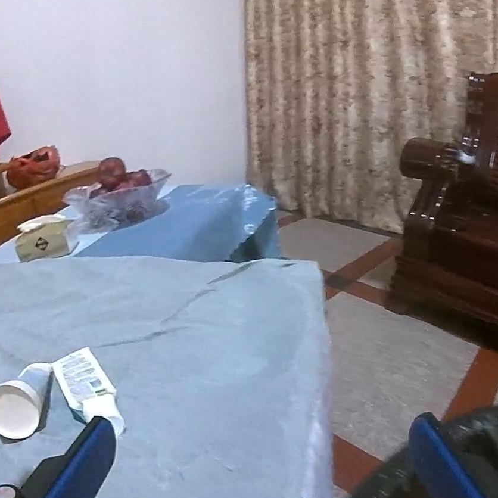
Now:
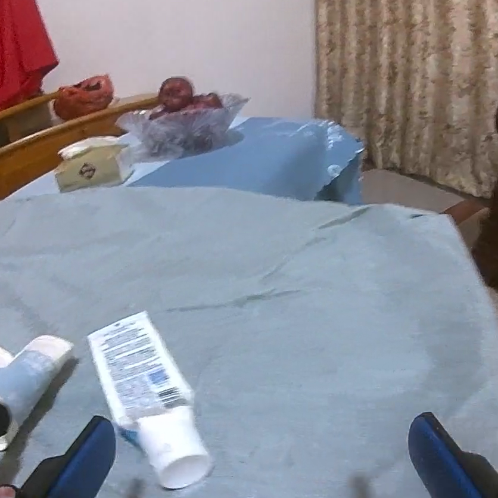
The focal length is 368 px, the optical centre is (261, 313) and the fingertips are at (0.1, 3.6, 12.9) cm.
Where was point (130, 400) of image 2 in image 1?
[79, 396]
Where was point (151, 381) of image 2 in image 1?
[91, 385]
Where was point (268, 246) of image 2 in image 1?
[172, 299]
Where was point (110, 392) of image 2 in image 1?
[67, 394]
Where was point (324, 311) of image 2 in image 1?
[203, 338]
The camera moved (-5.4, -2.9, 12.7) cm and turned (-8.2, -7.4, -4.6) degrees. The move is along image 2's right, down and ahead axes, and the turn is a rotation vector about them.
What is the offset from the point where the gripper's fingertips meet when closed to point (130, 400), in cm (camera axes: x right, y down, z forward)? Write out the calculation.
In image 1: (79, 396)
Lens distortion: too large to triangulate
Estimated depth: about 18.6 cm
Right of the camera: about -7.1 cm
Down from the camera: about 4.7 cm
From the fingertips = (right, down, depth) - fingertips = (-7.1, 4.7, 18.6) - (0.1, 3.6, 12.9) = (-7.2, 1.1, 5.7) cm
Between the fingers? no
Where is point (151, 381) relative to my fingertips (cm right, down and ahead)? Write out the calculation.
In image 1: (91, 385)
Lens distortion: too large to triangulate
Estimated depth: about 20.1 cm
Right of the camera: about -6.3 cm
Down from the camera: about 3.9 cm
From the fingertips = (right, down, depth) - fingertips = (-6.3, 3.9, 20.1) - (0.1, 3.6, 12.9) = (-6.4, 0.3, 7.2) cm
Between the fingers? no
